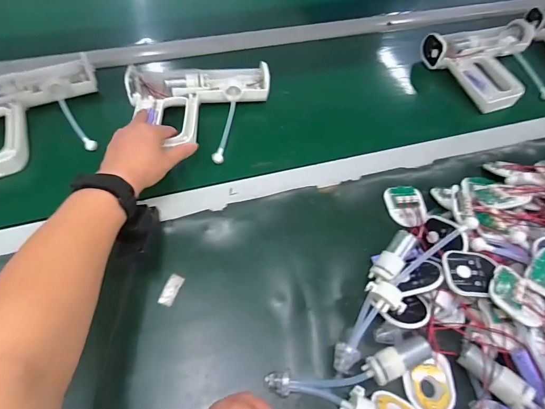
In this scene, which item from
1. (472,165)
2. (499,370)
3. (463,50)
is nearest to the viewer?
(499,370)

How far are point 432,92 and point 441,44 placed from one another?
0.08m

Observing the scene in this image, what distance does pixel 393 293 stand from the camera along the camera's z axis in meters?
0.35

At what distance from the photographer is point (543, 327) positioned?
33.4 centimetres

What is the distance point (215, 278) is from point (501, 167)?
0.41 metres

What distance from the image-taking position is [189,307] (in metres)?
0.37

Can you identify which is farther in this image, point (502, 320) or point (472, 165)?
point (472, 165)

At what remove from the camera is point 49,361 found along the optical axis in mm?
207

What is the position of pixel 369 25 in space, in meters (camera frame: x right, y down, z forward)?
(0.196, -0.363, 0.695)

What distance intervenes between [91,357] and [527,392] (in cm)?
39.6

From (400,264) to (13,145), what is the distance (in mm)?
517

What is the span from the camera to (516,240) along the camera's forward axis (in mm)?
373

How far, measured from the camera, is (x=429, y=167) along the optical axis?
0.49 m

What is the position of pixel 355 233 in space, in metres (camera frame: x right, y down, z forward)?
(0.104, 0.037, 0.433)

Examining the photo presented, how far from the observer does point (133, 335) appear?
0.34 m

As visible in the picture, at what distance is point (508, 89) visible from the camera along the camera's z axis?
0.57 metres

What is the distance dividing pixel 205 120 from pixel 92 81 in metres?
0.20

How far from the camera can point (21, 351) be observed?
191mm

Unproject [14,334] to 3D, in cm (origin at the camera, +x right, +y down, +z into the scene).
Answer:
(-14.9, 7.5, 19.2)

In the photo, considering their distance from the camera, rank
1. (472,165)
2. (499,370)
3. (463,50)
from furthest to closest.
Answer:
(463,50) → (472,165) → (499,370)

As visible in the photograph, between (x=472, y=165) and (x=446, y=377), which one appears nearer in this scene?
(x=446, y=377)

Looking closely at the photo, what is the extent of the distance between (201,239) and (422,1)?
3.865ft

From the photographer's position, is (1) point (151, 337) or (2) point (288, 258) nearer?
(1) point (151, 337)
